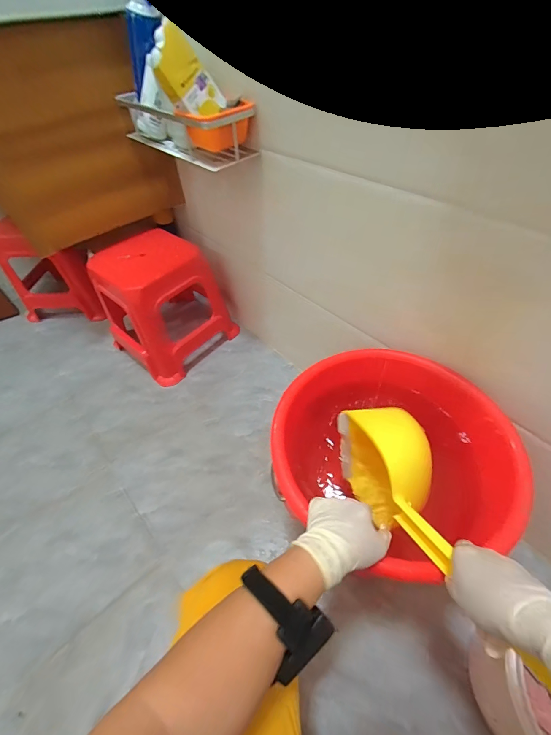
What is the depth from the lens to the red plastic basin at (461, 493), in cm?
52.3
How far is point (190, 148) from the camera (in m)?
0.650
